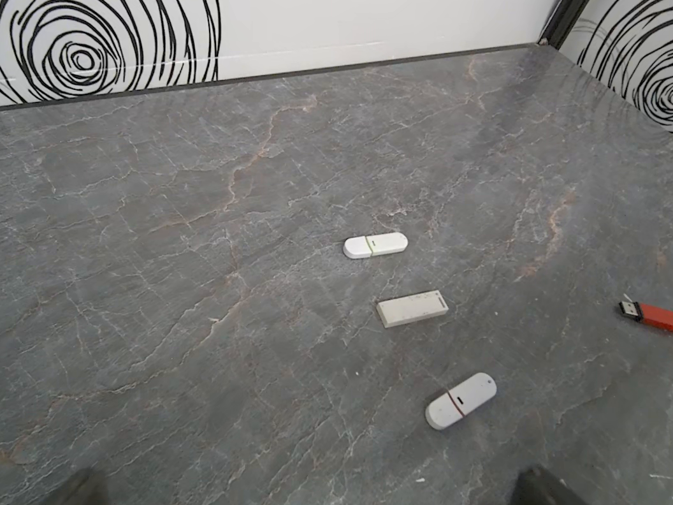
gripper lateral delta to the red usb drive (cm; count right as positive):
+30.2
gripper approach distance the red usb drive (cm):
24.6
